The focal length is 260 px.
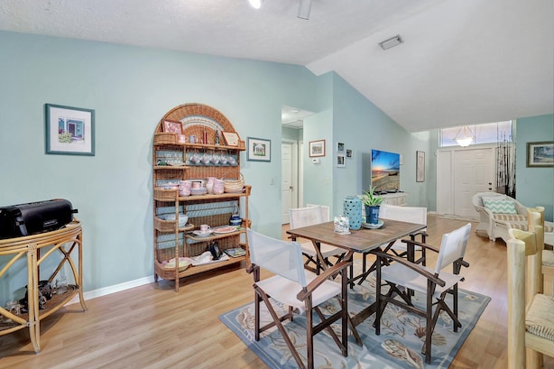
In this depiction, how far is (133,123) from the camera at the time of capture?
2562 mm

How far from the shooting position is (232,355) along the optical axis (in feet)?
5.45

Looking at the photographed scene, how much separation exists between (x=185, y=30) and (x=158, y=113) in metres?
0.87

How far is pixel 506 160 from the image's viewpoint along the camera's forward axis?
19.9 feet

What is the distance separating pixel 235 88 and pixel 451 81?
3.48m

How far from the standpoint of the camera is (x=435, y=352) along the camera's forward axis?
1.68 meters

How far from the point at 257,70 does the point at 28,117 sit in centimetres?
245

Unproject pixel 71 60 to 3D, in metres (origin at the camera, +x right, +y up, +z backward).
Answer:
(-1.81, 1.09, -2.23)

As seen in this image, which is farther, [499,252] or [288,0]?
[499,252]

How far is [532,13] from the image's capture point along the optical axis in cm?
287

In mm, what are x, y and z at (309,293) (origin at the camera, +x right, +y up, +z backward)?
(172, -574, -1353)

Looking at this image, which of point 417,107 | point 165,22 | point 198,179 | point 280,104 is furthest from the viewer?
point 417,107

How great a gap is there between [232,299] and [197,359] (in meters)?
0.76

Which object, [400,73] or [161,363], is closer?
[161,363]

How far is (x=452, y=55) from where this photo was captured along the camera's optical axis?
11.9ft

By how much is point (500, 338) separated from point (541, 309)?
1.11 m

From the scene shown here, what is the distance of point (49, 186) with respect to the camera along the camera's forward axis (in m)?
2.17

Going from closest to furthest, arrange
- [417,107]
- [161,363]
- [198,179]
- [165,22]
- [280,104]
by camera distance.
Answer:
[161,363] < [165,22] < [198,179] < [280,104] < [417,107]

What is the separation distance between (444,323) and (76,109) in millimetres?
3554

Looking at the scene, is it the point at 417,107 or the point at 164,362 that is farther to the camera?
the point at 417,107

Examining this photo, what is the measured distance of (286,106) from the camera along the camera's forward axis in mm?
3875

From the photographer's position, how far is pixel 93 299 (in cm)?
239

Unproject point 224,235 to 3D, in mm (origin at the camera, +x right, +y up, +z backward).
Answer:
(-596, -566, -2879)
